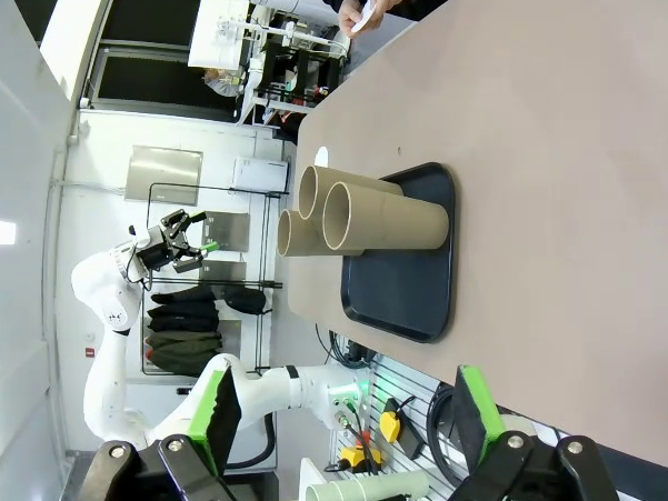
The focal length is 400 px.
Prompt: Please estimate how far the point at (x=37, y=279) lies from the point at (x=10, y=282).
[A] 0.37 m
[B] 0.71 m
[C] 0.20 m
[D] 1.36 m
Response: B

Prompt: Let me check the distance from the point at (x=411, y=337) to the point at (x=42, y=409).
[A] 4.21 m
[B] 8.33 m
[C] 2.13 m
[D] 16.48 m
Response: A

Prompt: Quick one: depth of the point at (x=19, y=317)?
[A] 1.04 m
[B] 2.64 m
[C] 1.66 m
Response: B

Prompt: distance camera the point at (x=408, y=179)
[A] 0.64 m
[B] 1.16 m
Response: A

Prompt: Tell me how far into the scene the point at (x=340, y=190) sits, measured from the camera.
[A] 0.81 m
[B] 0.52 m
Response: B

